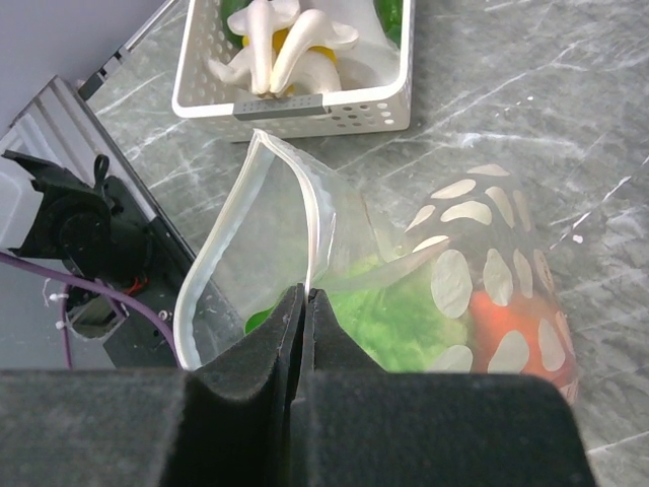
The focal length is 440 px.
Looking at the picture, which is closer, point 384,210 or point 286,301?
point 286,301

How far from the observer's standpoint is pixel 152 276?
0.444 m

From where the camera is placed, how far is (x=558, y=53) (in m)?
0.376

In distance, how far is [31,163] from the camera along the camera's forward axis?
350 millimetres

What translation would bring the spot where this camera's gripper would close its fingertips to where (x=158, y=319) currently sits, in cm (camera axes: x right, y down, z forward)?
(-15.5, 5.5, 27.7)

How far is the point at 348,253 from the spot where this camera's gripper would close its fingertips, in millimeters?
28

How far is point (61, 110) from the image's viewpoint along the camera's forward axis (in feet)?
1.839

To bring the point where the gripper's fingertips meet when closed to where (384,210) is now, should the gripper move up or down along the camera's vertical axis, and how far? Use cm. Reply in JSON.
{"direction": "up", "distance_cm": 4.7}

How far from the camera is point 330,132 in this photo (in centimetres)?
41.6

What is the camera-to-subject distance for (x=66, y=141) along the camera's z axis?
21.43 inches

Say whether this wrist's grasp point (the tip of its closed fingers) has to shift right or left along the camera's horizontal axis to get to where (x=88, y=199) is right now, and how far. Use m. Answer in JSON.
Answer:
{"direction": "left", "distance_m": 0.184}

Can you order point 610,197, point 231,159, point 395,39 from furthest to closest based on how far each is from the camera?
point 231,159 → point 395,39 → point 610,197

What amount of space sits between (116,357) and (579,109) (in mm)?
485

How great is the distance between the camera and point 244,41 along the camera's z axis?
413 mm

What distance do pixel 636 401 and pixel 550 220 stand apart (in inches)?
5.52

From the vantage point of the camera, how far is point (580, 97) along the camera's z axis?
362 millimetres

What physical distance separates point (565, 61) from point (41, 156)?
1.951 feet

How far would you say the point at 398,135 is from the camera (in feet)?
1.333

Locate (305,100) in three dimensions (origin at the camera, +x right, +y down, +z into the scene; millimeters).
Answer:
(-15, -112, 347)

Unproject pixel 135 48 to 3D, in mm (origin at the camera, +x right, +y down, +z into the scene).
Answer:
(-238, -246, 548)

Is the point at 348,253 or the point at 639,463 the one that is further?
the point at 639,463

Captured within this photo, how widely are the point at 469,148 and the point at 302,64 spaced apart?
6.25 inches

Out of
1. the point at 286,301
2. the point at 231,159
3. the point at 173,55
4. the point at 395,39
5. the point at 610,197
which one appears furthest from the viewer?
the point at 173,55

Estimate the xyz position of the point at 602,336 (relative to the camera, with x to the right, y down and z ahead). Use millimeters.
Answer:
(203, 68, 319)

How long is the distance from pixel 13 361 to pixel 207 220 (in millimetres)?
280

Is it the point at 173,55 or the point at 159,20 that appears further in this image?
the point at 159,20

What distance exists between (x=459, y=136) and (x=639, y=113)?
13.7cm
